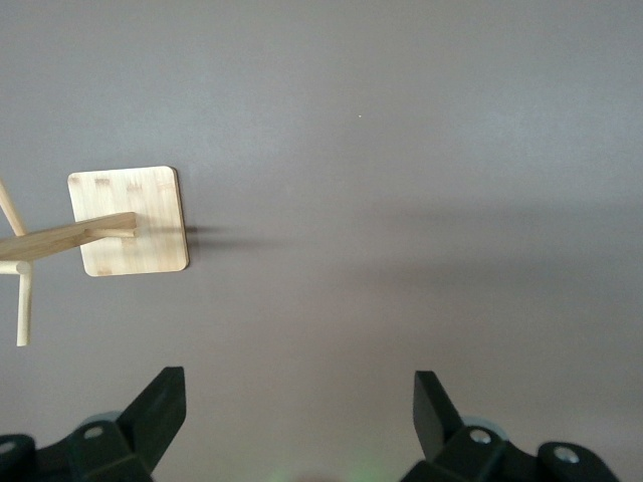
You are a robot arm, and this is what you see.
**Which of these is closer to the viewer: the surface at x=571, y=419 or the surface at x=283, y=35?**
the surface at x=283, y=35

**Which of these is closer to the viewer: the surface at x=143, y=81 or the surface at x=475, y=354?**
the surface at x=143, y=81

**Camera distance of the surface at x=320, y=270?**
~0.619 m

